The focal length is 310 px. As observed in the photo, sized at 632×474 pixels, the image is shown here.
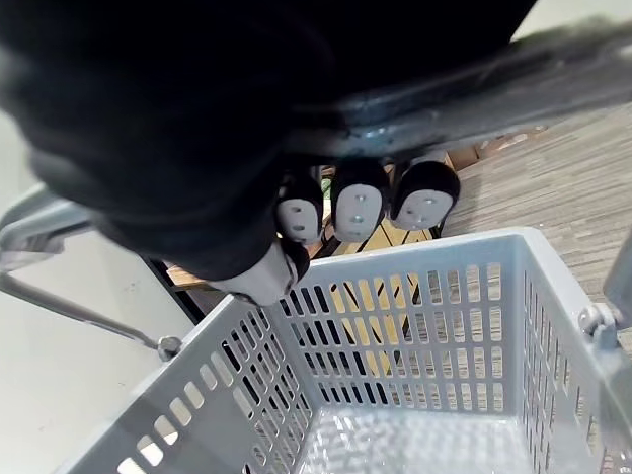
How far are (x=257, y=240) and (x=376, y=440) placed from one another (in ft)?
1.064

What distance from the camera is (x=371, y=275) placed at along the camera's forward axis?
0.953 feet

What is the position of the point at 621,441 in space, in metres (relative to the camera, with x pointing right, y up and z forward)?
(0.091, -0.061, 0.088)

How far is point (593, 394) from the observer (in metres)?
0.107

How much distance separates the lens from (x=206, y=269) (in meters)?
0.078

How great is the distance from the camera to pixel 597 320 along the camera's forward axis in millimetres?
110

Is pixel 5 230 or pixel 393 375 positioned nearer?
pixel 5 230

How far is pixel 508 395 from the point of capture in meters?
0.279

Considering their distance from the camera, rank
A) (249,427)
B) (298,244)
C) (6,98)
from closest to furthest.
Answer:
(6,98) → (298,244) → (249,427)

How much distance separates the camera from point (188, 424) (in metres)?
0.207

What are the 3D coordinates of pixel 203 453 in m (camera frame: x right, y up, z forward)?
(-0.082, -0.157, 0.212)

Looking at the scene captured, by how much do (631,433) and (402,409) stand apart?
27.2 centimetres

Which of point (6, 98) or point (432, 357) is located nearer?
point (6, 98)

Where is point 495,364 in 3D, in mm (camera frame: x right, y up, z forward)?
(163, -116, 278)

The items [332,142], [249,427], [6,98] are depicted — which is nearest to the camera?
[6,98]

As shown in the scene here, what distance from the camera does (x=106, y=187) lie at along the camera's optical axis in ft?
0.177

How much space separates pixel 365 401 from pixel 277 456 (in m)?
0.109

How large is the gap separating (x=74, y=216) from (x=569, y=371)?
0.189m

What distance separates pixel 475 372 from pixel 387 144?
0.297 metres

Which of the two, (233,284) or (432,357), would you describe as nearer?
(233,284)

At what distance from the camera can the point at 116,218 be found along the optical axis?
6.3 centimetres

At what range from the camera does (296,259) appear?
104 millimetres

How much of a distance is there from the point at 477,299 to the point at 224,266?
0.813 ft
